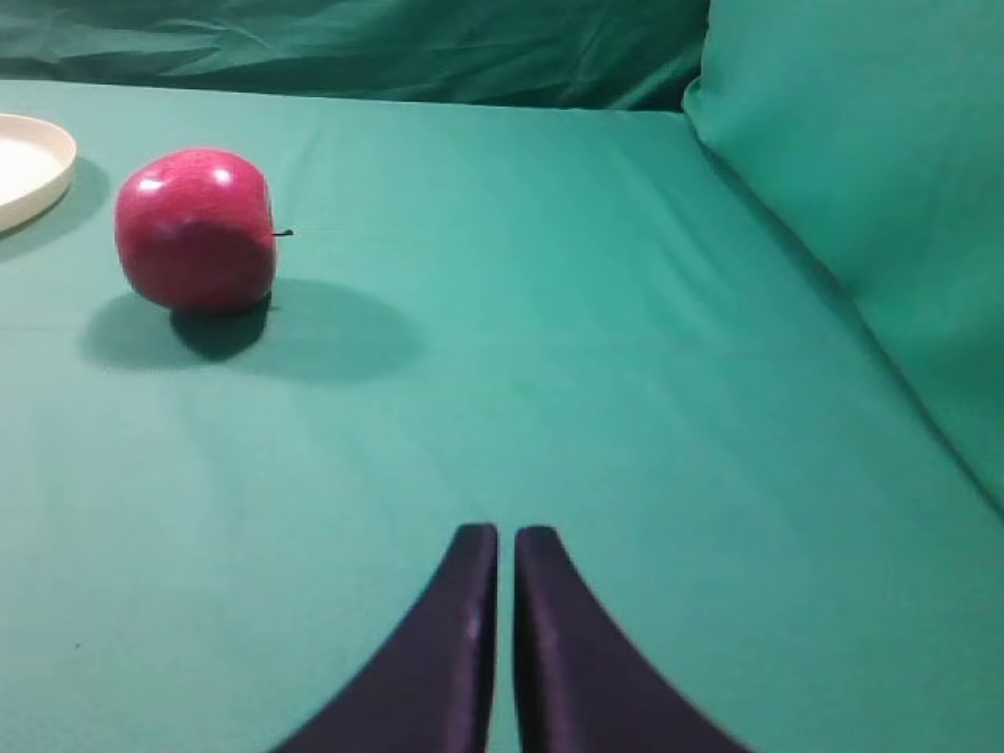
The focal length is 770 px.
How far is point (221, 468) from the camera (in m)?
0.317
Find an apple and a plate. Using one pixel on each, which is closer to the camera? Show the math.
Apple: at (193, 215), depth: about 35.1 cm
Plate: at (36, 148), depth: about 53.5 cm
Compare the depths: 35.1 < 53.5
Closer to the camera: apple
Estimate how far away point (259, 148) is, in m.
0.573
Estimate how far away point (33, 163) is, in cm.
52.0
